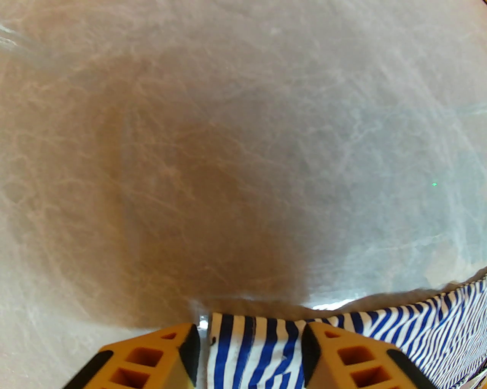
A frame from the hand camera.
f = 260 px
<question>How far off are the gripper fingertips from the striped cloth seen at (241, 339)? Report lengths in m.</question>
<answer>0.010m</answer>
